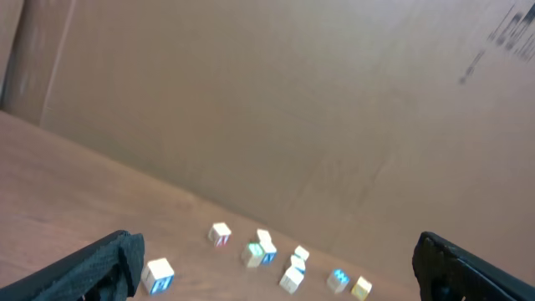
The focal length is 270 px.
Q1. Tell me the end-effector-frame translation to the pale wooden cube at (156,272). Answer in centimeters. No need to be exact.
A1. left 16, down 24, forward 19

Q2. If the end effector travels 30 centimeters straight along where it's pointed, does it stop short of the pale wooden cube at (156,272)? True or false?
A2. False

